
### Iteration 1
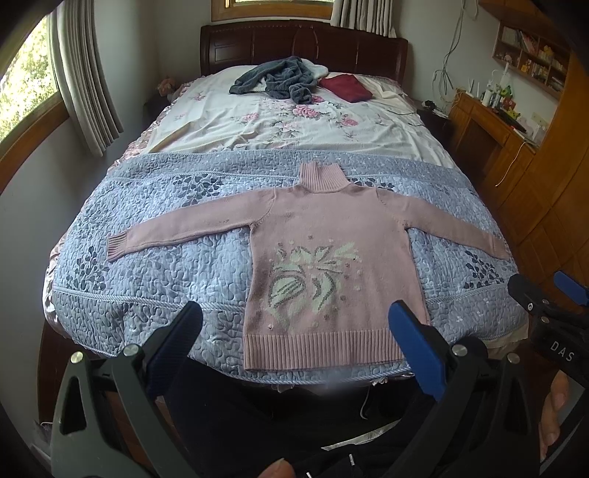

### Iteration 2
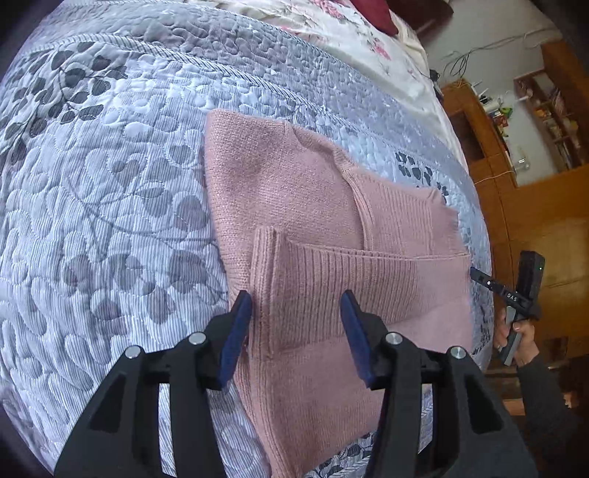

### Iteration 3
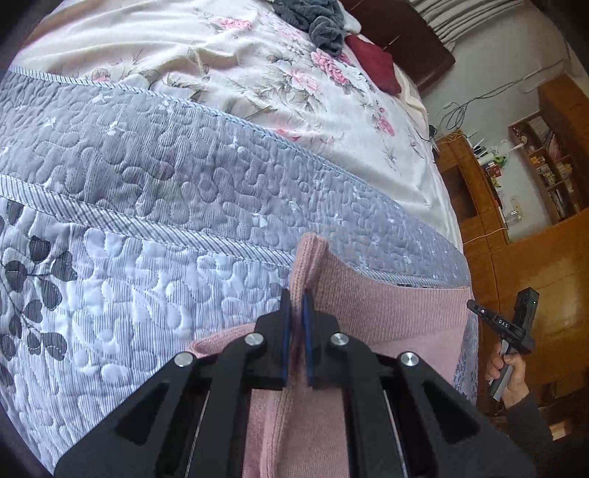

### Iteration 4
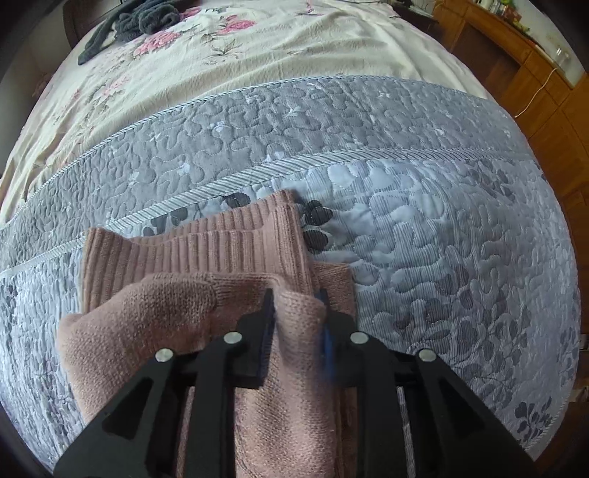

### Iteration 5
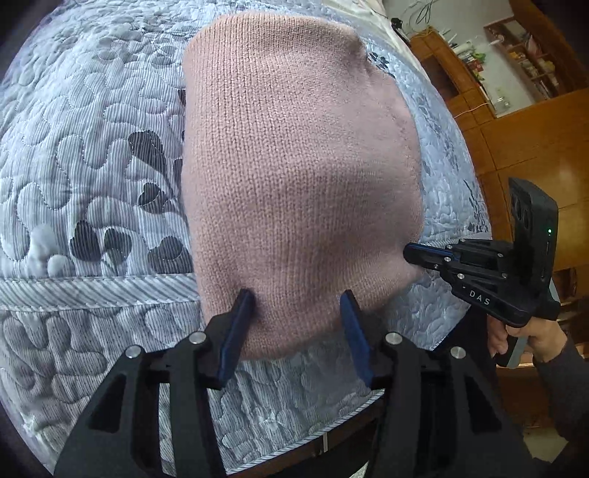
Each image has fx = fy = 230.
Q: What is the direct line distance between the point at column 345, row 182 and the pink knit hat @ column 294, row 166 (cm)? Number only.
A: 3.0
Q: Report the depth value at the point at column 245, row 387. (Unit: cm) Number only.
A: 12.4
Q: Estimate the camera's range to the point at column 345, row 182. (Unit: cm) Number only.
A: 11.6
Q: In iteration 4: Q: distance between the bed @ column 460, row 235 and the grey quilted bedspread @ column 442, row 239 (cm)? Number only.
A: 2.4
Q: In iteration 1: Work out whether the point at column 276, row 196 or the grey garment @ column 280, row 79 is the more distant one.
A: grey garment @ column 280, row 79
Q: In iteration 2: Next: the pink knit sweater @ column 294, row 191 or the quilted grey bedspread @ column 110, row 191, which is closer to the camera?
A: quilted grey bedspread
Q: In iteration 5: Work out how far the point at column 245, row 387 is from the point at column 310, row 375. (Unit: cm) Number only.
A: 5.3
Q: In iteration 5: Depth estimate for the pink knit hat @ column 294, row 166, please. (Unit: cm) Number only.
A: 10.2
